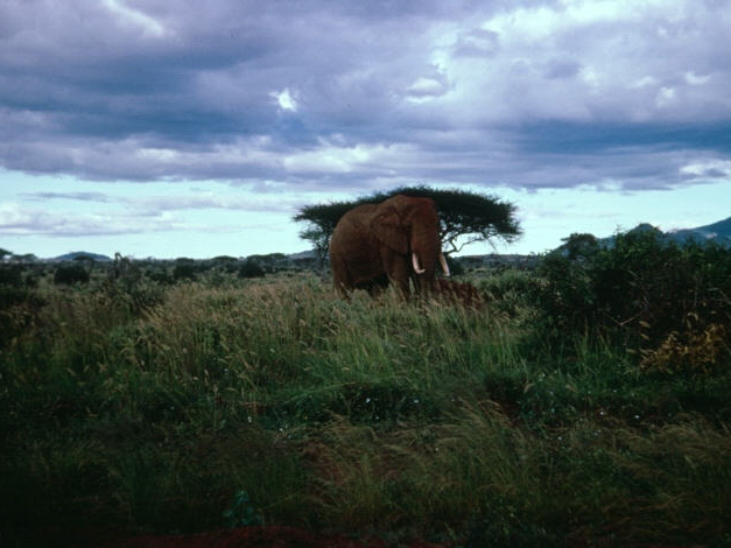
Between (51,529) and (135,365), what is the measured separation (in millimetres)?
3890

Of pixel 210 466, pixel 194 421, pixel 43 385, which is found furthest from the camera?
pixel 43 385

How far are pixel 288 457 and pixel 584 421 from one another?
2.61 metres

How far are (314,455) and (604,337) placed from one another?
14.5ft

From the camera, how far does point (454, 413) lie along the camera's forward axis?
5596 mm

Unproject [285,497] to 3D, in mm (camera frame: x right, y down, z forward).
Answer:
(-596, 1663, 4350)

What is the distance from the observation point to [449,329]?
8.58 metres

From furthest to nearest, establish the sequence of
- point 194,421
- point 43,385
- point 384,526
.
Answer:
point 43,385, point 194,421, point 384,526

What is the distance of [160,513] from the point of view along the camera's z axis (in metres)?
4.23

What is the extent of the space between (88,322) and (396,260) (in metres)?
7.25

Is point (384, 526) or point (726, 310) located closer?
point (384, 526)

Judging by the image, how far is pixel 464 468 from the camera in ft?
14.5

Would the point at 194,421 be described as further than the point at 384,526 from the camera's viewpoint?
Yes

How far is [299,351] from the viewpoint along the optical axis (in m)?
8.06

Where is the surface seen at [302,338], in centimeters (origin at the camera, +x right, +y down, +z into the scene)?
(-95, 98, 883)

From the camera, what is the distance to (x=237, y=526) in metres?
4.03

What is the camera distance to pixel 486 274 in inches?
1037

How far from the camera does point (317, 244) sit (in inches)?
1125

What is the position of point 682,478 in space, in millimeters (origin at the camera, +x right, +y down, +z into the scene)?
(2168, 1399, 3890)

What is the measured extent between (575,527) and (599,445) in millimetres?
1058

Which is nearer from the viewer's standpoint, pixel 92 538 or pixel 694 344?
pixel 92 538

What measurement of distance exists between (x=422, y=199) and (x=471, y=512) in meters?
11.5

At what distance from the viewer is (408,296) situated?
13.6 metres
